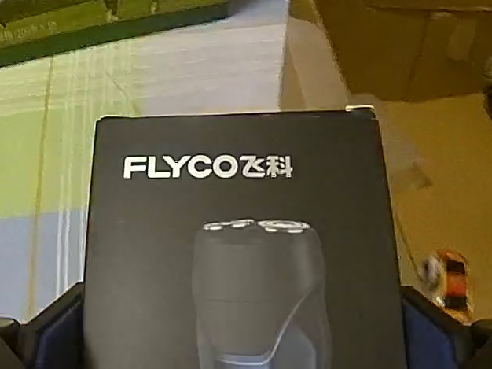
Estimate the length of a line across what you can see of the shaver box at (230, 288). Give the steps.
Actual span ≈ 7.3 cm
Edges: (85, 288), (398, 288)
Span in pixels = 398 - 85 = 313 px
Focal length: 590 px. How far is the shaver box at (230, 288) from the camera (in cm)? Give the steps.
Depth = focal length × actual span / span in pixels = 590 × 7.3 / 313 = 13.8 cm
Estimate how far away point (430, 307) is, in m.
0.126
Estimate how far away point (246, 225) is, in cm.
13.8
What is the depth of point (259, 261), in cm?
13.4
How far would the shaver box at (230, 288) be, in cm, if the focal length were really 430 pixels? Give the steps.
Depth = focal length × actual span / span in pixels = 430 × 7.3 / 313 = 10.0 cm
